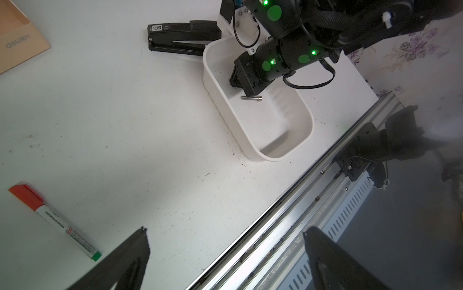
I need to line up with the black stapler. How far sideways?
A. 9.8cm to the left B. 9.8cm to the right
A. 9.8cm to the left
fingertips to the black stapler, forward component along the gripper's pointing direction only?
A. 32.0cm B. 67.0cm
A. 32.0cm
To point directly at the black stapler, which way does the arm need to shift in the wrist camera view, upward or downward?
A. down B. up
B. up
